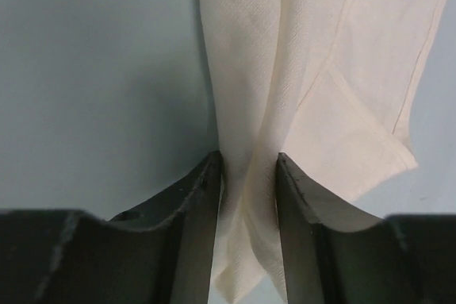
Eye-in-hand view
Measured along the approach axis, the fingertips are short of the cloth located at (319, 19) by 8cm.
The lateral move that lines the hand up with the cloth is 4cm to the right.
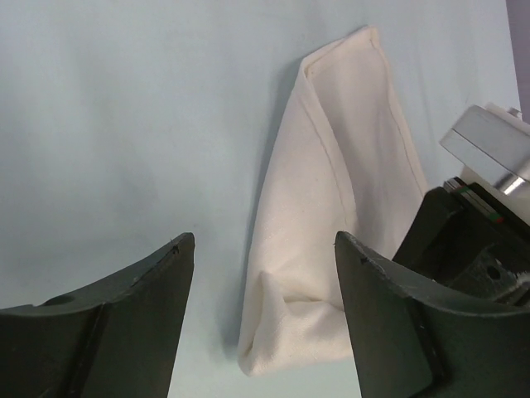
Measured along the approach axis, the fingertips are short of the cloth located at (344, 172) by 9cm.
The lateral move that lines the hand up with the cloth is 6cm to the right.
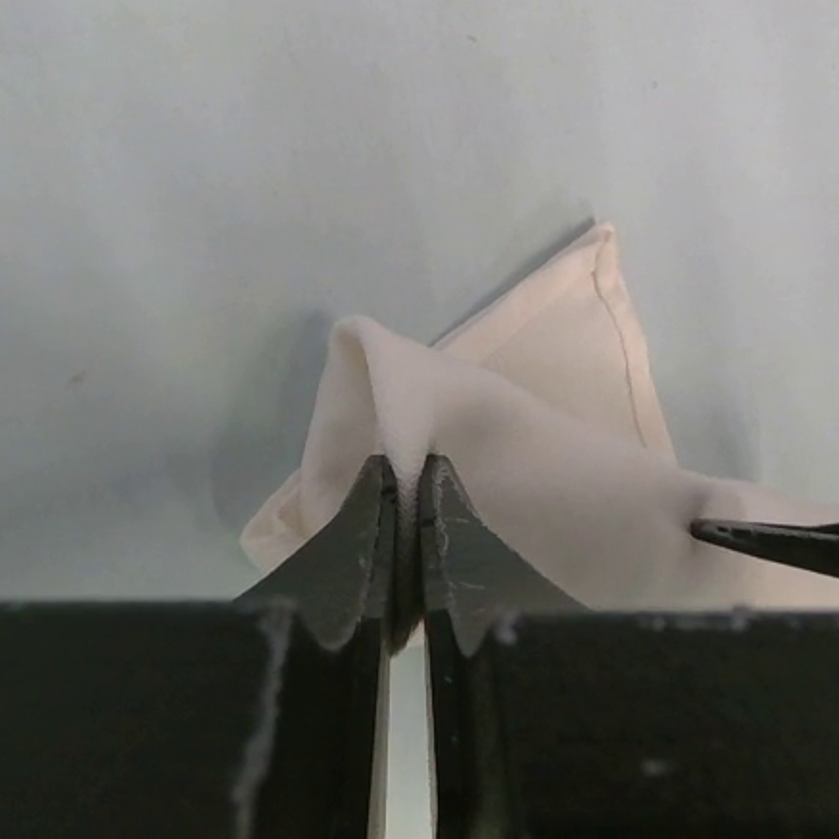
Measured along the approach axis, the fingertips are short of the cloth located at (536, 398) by 5cm.
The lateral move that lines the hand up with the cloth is 3cm to the right.
